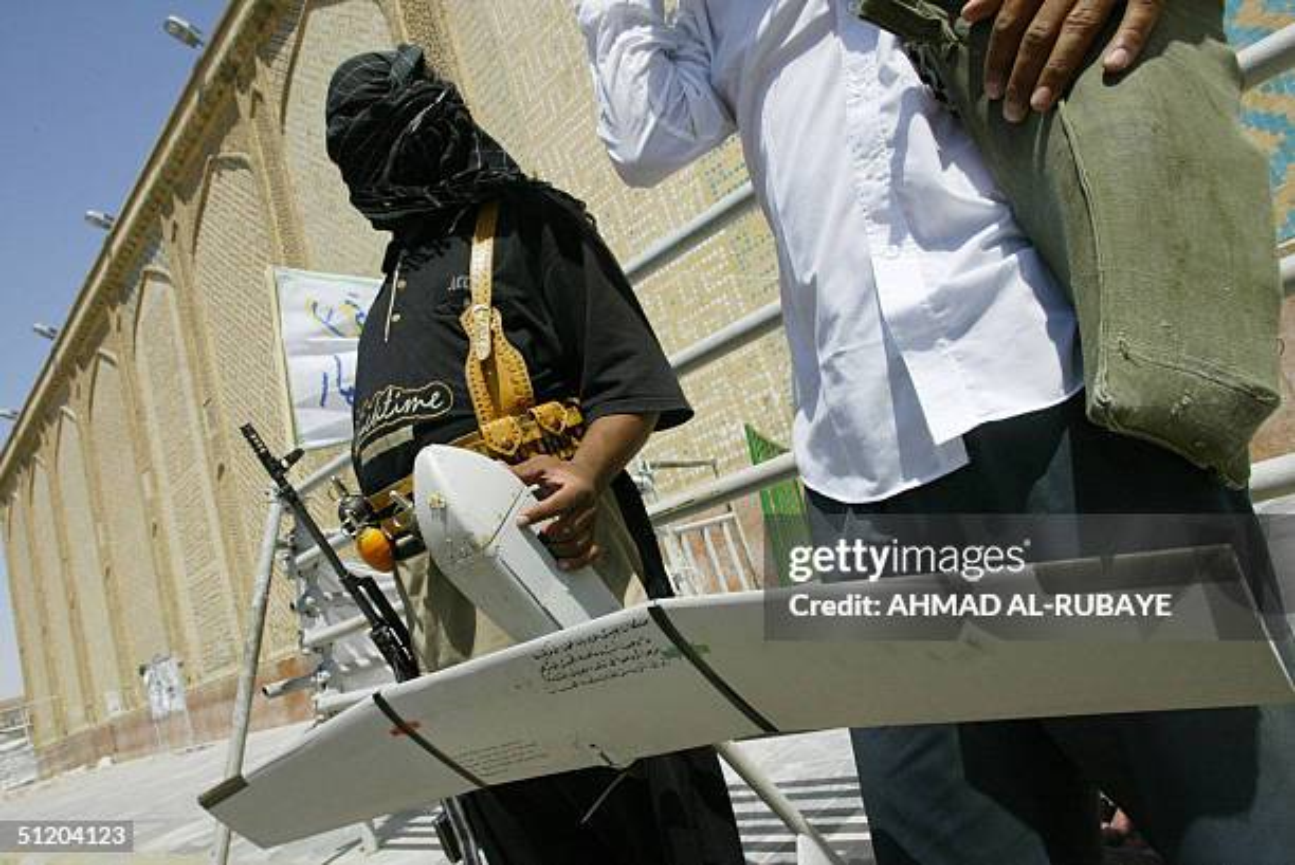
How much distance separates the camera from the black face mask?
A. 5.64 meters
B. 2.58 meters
B
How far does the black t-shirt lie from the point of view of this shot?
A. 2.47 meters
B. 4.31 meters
A
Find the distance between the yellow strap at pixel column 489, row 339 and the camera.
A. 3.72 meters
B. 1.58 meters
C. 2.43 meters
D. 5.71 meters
C
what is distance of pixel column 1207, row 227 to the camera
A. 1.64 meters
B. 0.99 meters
A
